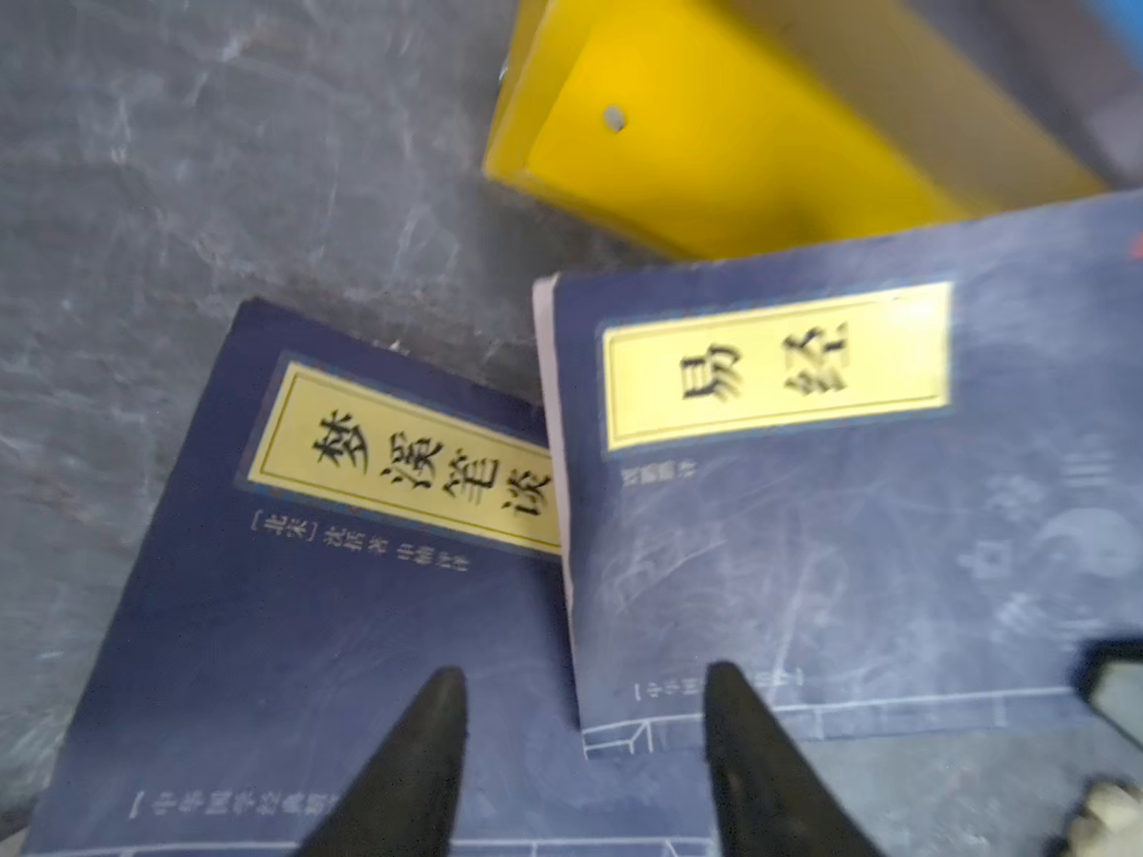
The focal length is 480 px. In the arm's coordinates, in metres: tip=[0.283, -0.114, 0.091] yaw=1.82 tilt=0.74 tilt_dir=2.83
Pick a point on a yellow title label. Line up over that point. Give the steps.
Yellow title label: pixel (836, 358)
Where the gripper would land: (491, 634)
Offset right in the picture ≈ 0.069 m
Offset up in the picture ≈ 0.070 m
Picture right, in the arm's axes = (cos(yaw), sin(yaw)) = (cos(1.82), sin(1.82)) = (-0.247, 0.969)
Picture up, in the arm's axes = (-sin(yaw), cos(yaw)) = (-0.969, -0.247)
Move = offset right * picture right + offset up * picture up = 0.069 * (-0.247, 0.969) + 0.070 * (-0.969, -0.247) = (-0.085, 0.050) m
Target = tip + move = (0.283, -0.114) + (-0.085, 0.050) = (0.198, -0.064) m
Distance to move = sqrt((-0.085)^2 + 0.050^2) = 0.099 m
Lined up before moving (within 0.02 m)? 0.099 >= 0.02, so no
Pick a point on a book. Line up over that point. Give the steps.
Book: pixel (904, 453)
Where the gripper would land: (491, 634)
Offset right in the picture ≈ 0.090 m
Offset up in the picture ≈ 0.047 m
Picture right, in the arm's axes = (cos(yaw), sin(yaw)) = (cos(1.82), sin(1.82)) = (-0.247, 0.969)
Picture up, in the arm's axes = (-sin(yaw), cos(yaw)) = (-0.969, -0.247)
Move = offset right * picture right + offset up * picture up = 0.090 * (-0.247, 0.969) + 0.047 * (-0.969, -0.247) = (-0.068, 0.076) m
Target = tip + move = (0.283, -0.114) + (-0.068, 0.076) = (0.215, -0.038) m
Distance to move = sqrt((-0.068)^2 + 0.076^2) = 0.102 m
Lined up before moving (within 0.02 m)? 0.102 >= 0.02, so no
